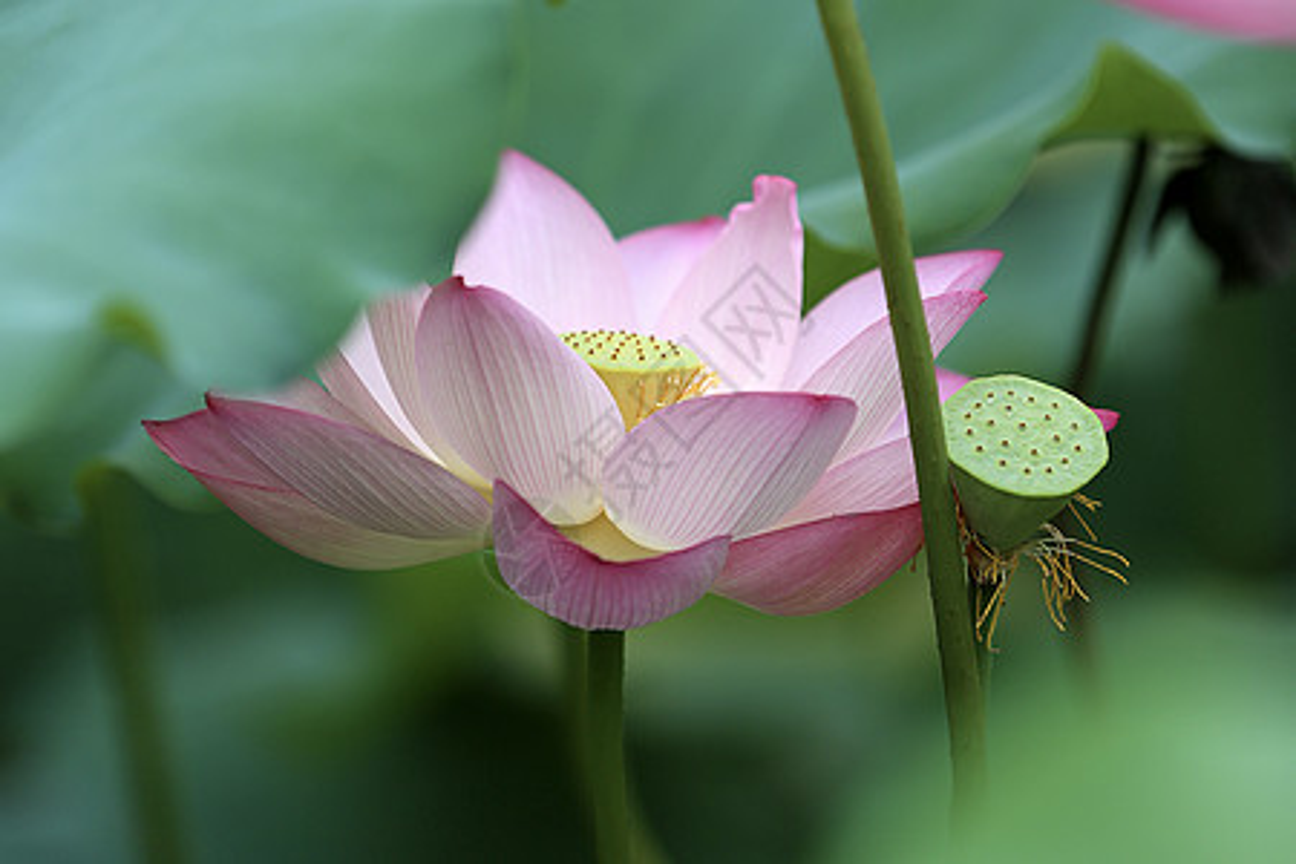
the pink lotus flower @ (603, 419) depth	0.66 m
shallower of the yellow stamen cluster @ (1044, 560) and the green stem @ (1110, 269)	the yellow stamen cluster
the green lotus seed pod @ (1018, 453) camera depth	0.59 m
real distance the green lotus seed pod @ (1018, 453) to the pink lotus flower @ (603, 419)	0.13 m
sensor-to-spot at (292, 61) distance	0.67 m
